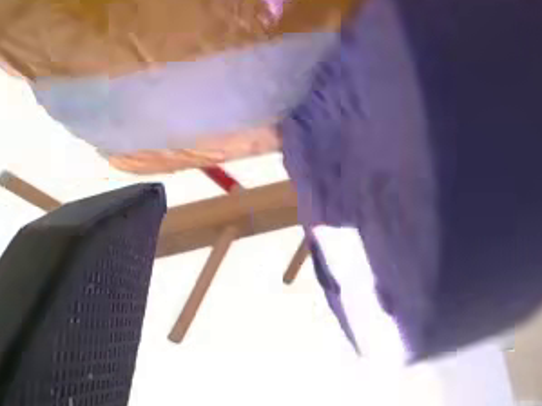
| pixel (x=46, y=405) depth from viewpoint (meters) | 0.070 |
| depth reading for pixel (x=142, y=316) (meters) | 0.097 |
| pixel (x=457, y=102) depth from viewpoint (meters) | 0.069 |
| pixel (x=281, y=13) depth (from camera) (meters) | 0.078 |
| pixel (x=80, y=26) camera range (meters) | 0.077 |
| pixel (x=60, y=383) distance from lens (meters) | 0.073 |
